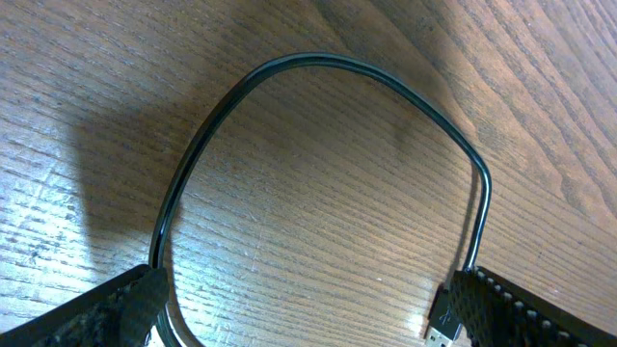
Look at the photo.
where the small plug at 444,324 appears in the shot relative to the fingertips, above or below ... below
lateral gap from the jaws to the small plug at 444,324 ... right by 7.2 cm
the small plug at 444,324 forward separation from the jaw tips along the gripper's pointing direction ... 4.2 cm
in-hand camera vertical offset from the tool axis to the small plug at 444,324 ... down by 7.2 cm
